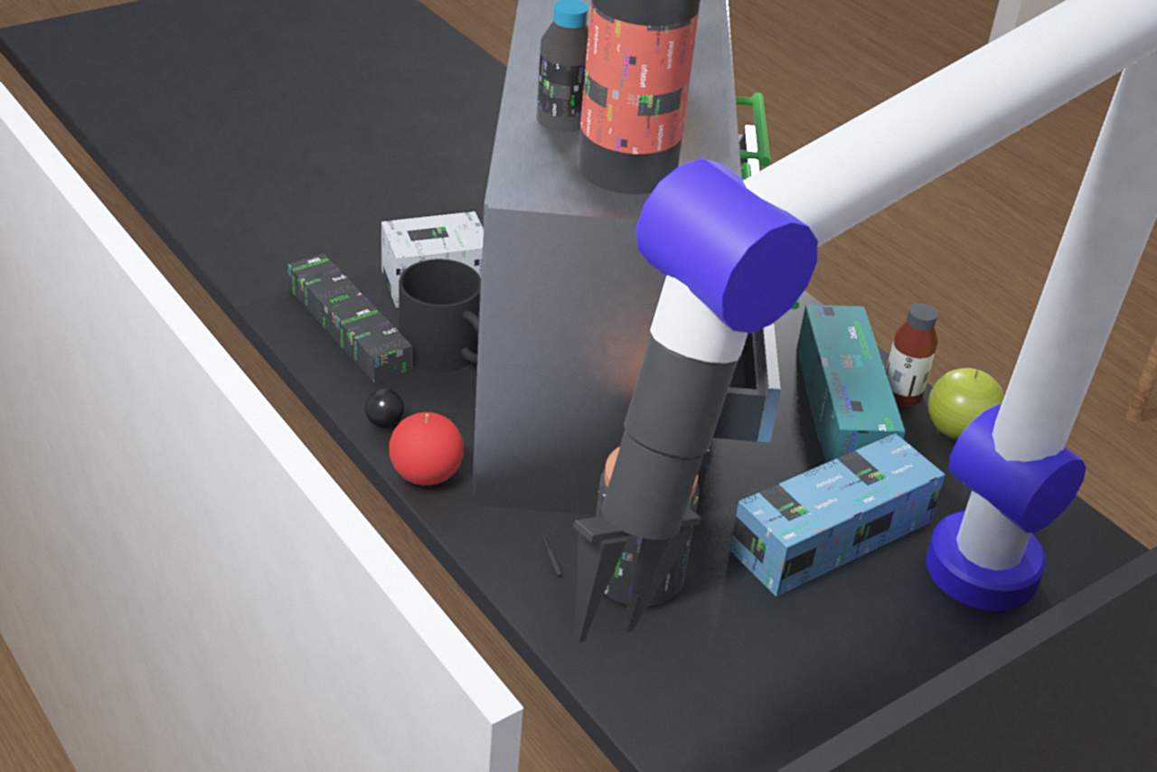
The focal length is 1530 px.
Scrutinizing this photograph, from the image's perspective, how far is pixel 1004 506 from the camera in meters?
1.350

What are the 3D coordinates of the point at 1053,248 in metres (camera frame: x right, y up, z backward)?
(1.036, 0.301, -3.332)

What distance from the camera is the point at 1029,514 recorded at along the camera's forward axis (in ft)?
4.395

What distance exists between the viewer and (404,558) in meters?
2.456

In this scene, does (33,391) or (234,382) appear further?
(33,391)

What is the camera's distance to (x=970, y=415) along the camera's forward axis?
1.565m

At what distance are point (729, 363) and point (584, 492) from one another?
48.2 cm

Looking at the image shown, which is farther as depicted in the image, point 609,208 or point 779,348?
point 779,348

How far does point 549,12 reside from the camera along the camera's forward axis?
5.151ft

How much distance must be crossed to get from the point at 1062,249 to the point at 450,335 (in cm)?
64.7

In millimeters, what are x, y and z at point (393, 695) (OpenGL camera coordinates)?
(-112, -188, -929)

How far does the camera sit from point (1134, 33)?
1.048 metres

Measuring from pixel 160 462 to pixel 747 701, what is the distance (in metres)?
0.532

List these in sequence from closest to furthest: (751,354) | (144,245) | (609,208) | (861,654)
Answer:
(609,208) < (861,654) < (751,354) < (144,245)

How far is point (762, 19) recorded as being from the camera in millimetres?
4127

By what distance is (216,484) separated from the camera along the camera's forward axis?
109.4 centimetres

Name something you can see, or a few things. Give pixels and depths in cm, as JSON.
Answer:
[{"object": "bottle", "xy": [913, 355], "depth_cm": 160.9}]

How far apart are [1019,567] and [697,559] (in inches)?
11.74
